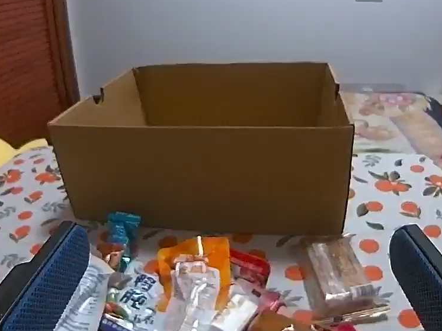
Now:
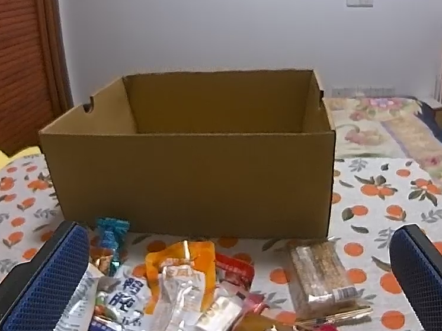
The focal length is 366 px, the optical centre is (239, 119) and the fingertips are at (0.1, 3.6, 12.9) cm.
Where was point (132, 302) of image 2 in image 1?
[144, 300]
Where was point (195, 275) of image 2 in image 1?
[210, 271]
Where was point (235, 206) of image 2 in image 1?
[250, 201]
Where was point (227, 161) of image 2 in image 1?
[244, 155]
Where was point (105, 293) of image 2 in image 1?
[116, 290]
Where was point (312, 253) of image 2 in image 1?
[328, 249]
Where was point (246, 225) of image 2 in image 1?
[260, 220]
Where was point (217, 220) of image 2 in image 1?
[230, 215]
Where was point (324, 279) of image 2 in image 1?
[341, 276]
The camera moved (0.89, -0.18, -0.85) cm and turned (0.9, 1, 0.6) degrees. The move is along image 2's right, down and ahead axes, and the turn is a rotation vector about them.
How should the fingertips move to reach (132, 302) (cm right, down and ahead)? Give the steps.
Same point in image 1: (144, 300)
Lens distortion: too large to triangulate
Depth ≈ 26.9 cm
Right of the camera ≈ -9.0 cm
Down from the camera ≈ 15.4 cm
From the fingertips = (right, down, depth) - fingertips = (-9.0, 15.4, 26.9) - (0.1, 3.6, 12.9) = (-9.1, 11.8, 14.0) cm
Is that point where the fingertips would close? no
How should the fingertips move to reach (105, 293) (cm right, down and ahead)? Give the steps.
Same point in image 1: (116, 290)
Lens distortion: too large to triangulate
Depth ≈ 27.3 cm
Right of the camera ≈ -11.5 cm
Down from the camera ≈ 15.0 cm
From the fingertips = (right, down, depth) - fingertips = (-11.5, 15.0, 27.3) - (0.1, 3.6, 12.9) = (-11.6, 11.4, 14.4) cm
Is that point where the fingertips would close? no
